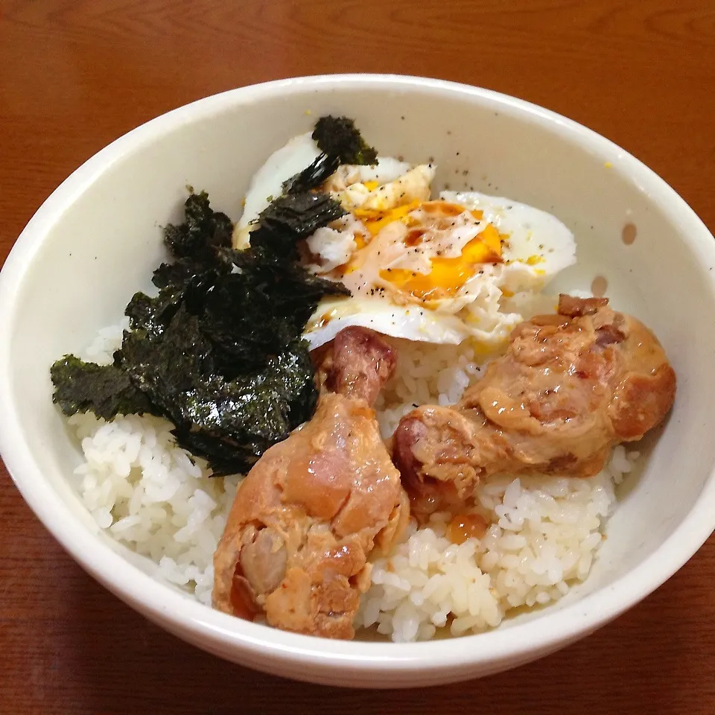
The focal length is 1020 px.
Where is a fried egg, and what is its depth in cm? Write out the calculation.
Position in the image: (418, 253)
Edges: (246, 205), (553, 301)
Apparent size = sqrt((553 - 246)**2 + (301 - 205)**2) = 322 px
Physical size ~ 9.8 cm
Distance from the camera = focal length * physical size / apparent size = 1020 * 9.8 / 322 = 31.0 cm
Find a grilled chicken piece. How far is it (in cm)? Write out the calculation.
Position in the image: (316, 504)
Edges: (273, 625), (376, 334)
Apparent size = sqrt((376 - 273)**2 + (625 - 334)**2) = 309 px
Physical size ~ 7.6 cm
Distance from the camera = focal length * physical size / apparent size = 1020 * 7.6 / 309 = 25.1 cm
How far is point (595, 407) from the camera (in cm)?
27.3
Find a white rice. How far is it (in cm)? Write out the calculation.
Position in the image: (413, 572)
Edges: (78, 474), (596, 545)
Apparent size = sqrt((596 - 78)**2 + (545 - 474)**2) = 523 px
Physical size ~ 14.2 cm
Distance from the camera = focal length * physical size / apparent size = 1020 * 14.2 / 523 = 27.7 cm
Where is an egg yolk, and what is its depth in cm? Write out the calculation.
Position in the image: (448, 268)
Edges: (401, 290), (500, 244)
Apparent size = sqrt((500 - 401)**2 + (290 - 244)**2) = 109 px
Physical size ~ 3.3 cm
Distance from the camera = focal length * physical size / apparent size = 1020 * 3.3 / 109 = 30.9 cm
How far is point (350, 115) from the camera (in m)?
0.323
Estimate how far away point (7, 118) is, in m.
0.381
